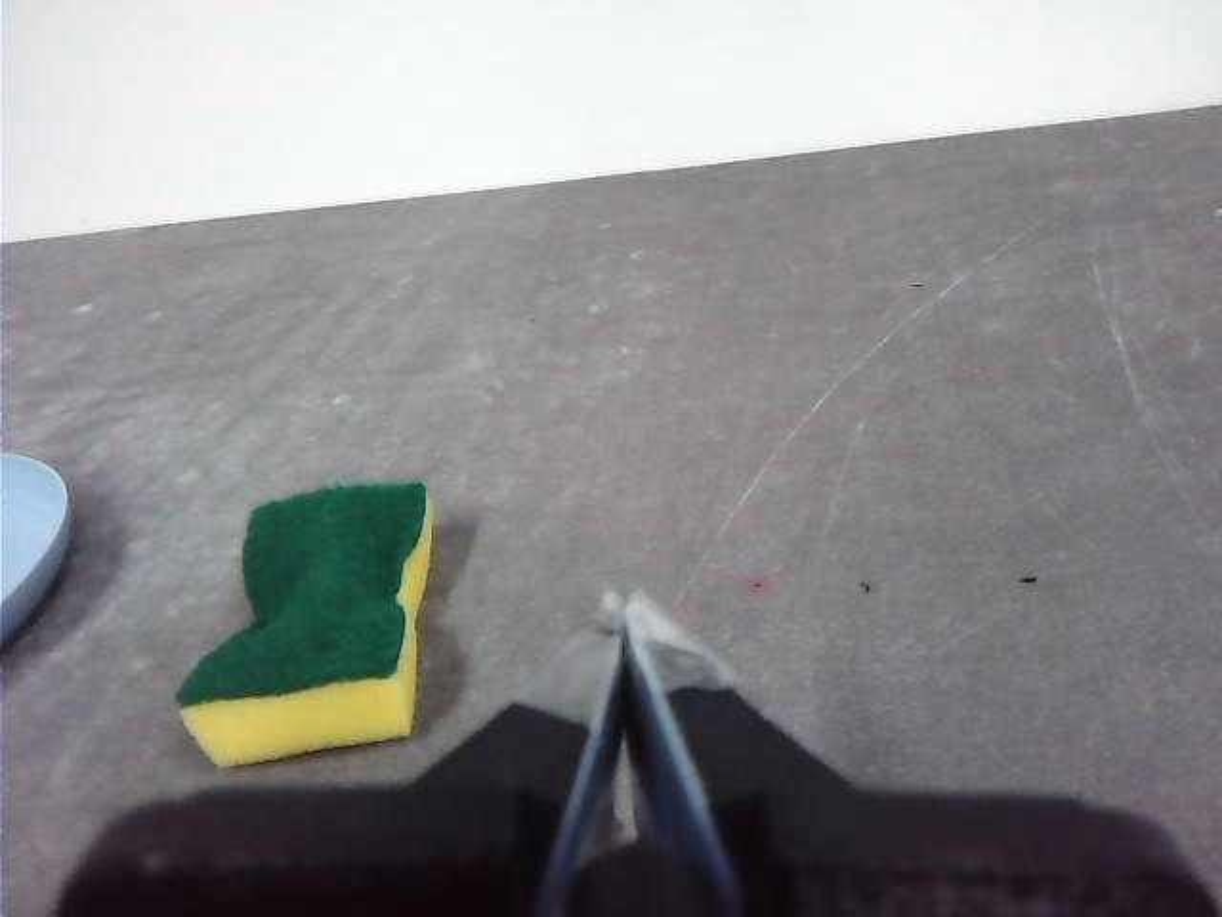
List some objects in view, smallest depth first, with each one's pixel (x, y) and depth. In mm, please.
green and yellow sponge: [335, 577]; 294 mm
light blue plate: [35, 512]; 389 mm

